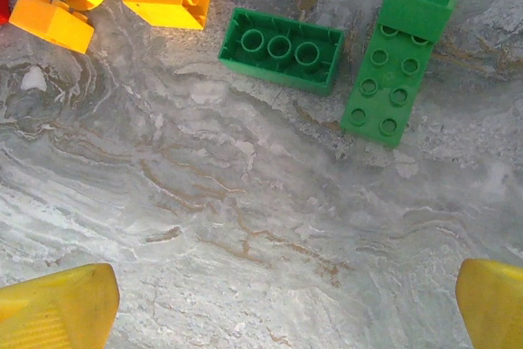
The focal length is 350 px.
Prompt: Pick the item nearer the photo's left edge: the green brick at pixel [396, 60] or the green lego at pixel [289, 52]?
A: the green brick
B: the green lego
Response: B

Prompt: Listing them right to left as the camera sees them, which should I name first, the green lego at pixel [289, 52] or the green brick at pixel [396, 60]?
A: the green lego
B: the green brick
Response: B

